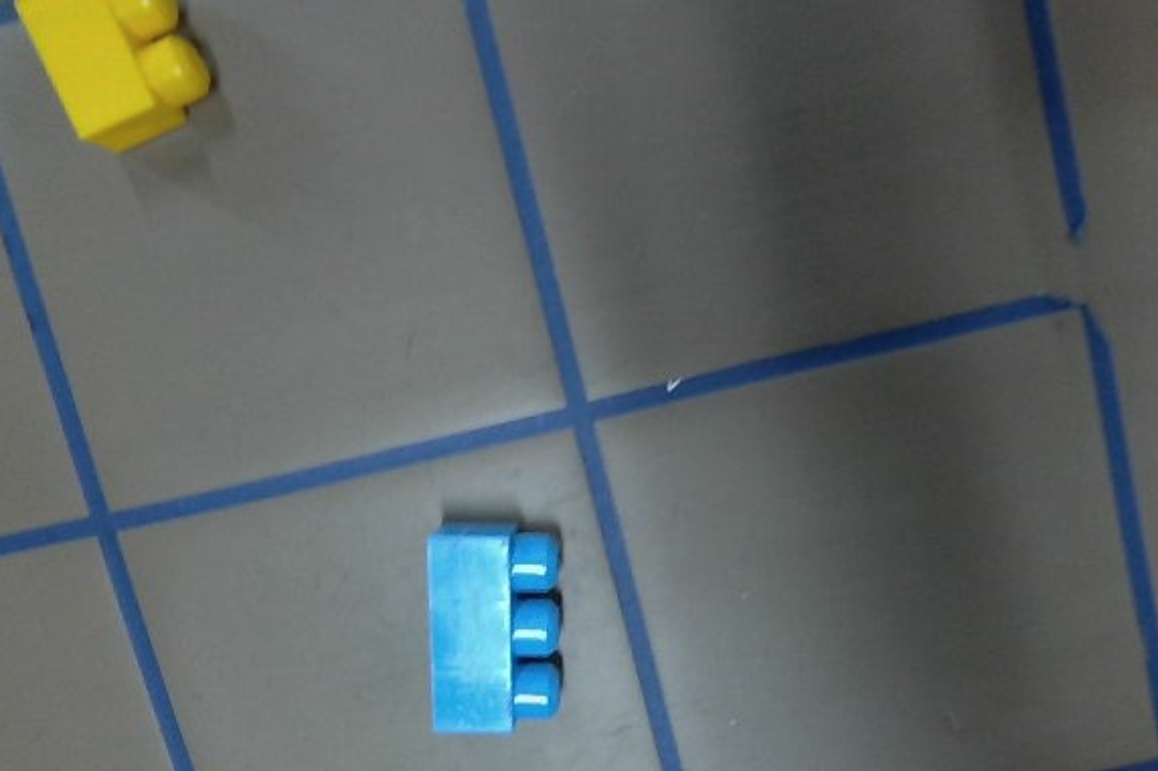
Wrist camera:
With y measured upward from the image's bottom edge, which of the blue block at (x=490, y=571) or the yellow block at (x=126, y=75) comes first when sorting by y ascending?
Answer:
The blue block
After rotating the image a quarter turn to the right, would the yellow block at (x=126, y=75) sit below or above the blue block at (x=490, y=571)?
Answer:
Above
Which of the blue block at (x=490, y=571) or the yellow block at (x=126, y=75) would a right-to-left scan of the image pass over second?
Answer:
The yellow block
